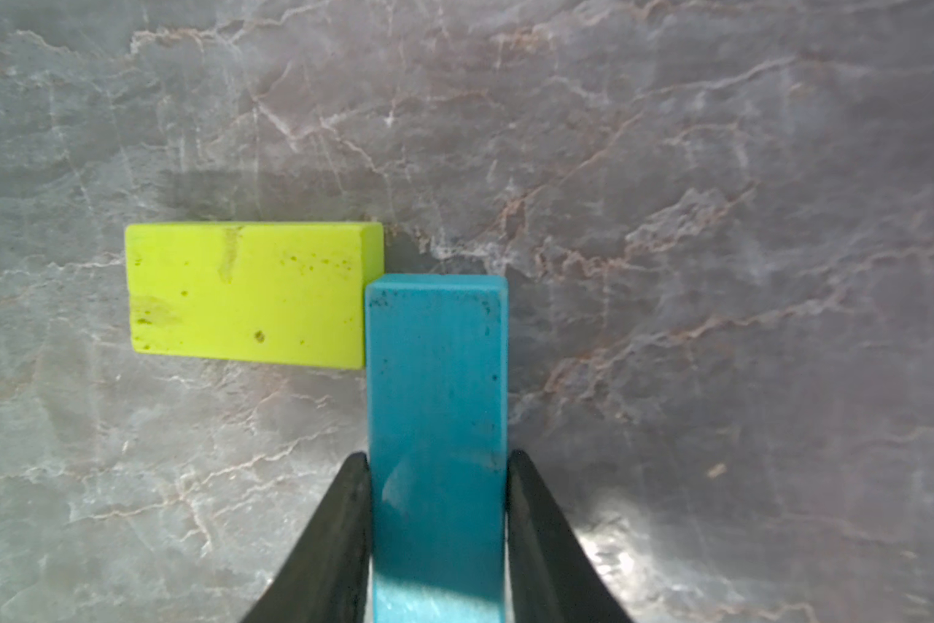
<question>From the hand camera, give the teal block near (436, 321)'s vertical offset from the gripper centerline. Give it in centimeters.</question>
<answer>3.8 cm up.</answer>
<question>Along the gripper's axis, how far is the teal block near (436, 321) ahead of the jaws? Give it in centimeters.</question>
<answer>Roughly 0.7 cm.</answer>
